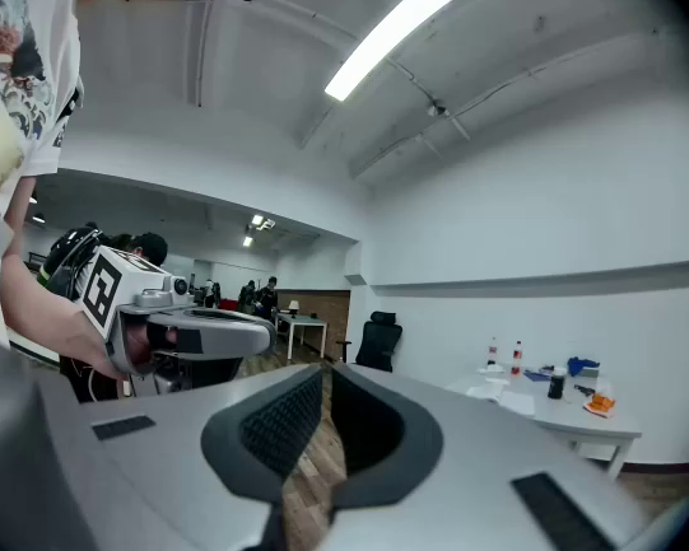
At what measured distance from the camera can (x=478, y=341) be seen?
167.3cm

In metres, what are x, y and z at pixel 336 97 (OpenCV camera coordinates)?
(-0.027, -1.600, 1.362)

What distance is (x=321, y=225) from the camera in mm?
2563

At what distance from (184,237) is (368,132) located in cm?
533.7

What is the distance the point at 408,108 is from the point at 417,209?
121.5cm

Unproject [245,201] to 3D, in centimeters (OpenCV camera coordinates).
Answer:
(-114.9, -86.9, 199.1)

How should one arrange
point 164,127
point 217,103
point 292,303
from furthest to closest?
point 292,303 → point 217,103 → point 164,127

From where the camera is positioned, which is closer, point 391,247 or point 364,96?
point 364,96

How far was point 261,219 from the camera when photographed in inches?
160.79

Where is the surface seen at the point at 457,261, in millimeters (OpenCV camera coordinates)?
(1156, -137, 1852)

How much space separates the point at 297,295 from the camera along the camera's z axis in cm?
538.5

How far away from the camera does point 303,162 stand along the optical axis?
2.42m

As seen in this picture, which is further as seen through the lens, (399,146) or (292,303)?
(292,303)

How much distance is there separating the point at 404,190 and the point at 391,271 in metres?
1.16

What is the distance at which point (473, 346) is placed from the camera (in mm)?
1703

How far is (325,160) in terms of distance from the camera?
8.599 feet

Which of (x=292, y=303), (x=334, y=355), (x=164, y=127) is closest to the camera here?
(x=164, y=127)

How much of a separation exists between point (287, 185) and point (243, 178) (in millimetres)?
557

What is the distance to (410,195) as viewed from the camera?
244.8cm

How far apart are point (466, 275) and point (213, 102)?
3.59 meters

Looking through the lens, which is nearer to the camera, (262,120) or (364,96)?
(364,96)

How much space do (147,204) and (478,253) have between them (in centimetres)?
701.1

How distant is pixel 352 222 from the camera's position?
2863 millimetres
